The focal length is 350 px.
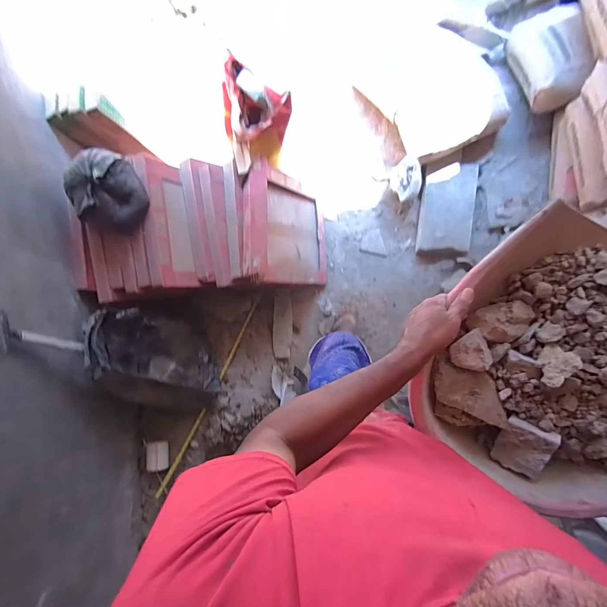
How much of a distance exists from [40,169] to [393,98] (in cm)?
127.0

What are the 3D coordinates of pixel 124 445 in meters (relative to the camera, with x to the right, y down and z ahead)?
(-0.720, 0.574, 1.313)

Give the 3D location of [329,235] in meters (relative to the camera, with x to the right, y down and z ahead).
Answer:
(0.107, -0.277, 1.522)

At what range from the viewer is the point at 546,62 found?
1258 millimetres

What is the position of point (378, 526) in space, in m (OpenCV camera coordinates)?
(0.051, 0.156, 0.229)

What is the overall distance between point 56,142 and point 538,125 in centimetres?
168.2

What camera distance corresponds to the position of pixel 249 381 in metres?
1.451

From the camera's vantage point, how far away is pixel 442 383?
0.587 m

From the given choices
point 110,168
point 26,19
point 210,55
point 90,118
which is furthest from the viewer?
point 210,55

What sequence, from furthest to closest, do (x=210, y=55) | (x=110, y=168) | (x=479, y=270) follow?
(x=210, y=55) > (x=110, y=168) > (x=479, y=270)

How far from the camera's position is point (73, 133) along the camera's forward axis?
3.755 ft

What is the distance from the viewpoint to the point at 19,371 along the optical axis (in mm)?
874

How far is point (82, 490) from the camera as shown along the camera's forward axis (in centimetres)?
107.2

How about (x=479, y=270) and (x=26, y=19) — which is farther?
(x=26, y=19)

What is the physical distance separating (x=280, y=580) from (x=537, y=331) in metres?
0.556

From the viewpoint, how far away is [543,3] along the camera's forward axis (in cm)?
135.8

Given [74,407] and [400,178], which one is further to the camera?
[400,178]

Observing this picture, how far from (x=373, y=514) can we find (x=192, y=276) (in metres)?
1.091

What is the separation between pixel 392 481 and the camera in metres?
0.307

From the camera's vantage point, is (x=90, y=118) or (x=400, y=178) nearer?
(x=90, y=118)

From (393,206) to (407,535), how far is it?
1440 millimetres

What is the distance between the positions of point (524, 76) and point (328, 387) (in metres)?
1.463

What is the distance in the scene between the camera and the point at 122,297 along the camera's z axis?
3.768 feet
